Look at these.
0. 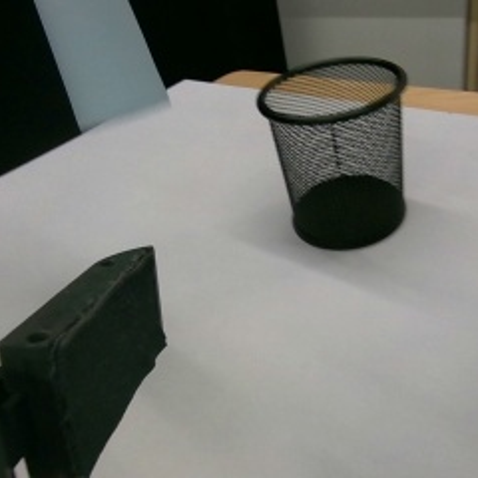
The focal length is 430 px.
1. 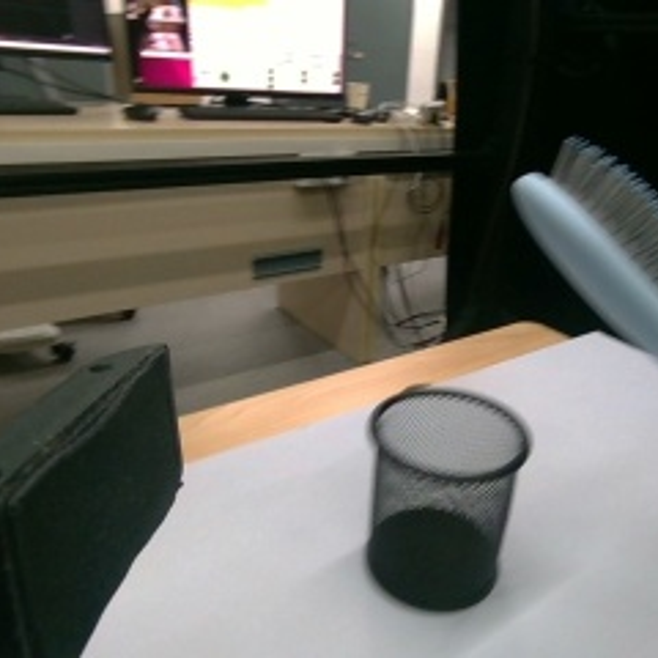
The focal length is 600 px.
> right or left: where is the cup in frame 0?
right
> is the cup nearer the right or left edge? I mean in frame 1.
right
